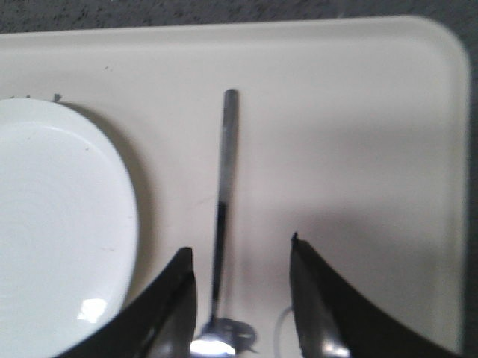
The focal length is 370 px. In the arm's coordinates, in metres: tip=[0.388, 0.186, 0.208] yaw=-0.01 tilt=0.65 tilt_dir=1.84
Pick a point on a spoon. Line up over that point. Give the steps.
Spoon: pixel (211, 344)
Going straight down, the gripper lands at: (279, 270)
Error right in the picture: about -0.038 m
Error up in the picture: about -0.037 m
Picture right, in the arm's axes = (cos(yaw), sin(yaw)) = (cos(-0.01), sin(-0.01)) = (1.000, -0.010)
Picture up, in the arm's axes = (-sin(yaw), cos(yaw)) = (0.010, 1.000)
Move = error right * picture right + error up * picture up = -0.038 * (1.000, -0.010) + (-0.037) * (0.010, 1.000) = (-0.038, -0.037) m
Target = tip + move = (0.388, 0.186) + (-0.038, -0.037) = (0.350, 0.149) m
Distance to move = sqrt((-0.038)^2 + (-0.037)^2) = 0.053 m
Already lined up (within 0.02 m)? 0.053 >= 0.02, so no
